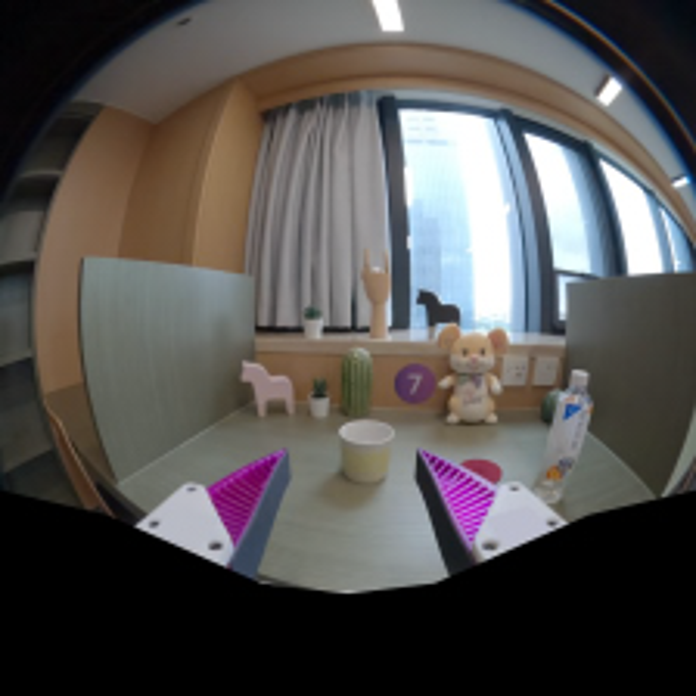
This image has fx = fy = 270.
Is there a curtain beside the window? Yes, there is.
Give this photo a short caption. Gripper facing a decorated desk by a window
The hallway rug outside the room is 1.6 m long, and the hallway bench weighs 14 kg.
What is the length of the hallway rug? 1.6 m
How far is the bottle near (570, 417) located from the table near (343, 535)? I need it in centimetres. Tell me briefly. The distance is about 35.0 cm.
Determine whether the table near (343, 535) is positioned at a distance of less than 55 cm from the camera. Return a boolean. true
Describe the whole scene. A wide fisheye view shows a two-jawed gripper with magenta ribbed pads reaching over a pale green desk. On the desk are a cup, a bottle, a plush toy, a pink horse figure and cactus-like decorations. Behind it are a windowsill with more ornaments, a grey curtain and large windows.
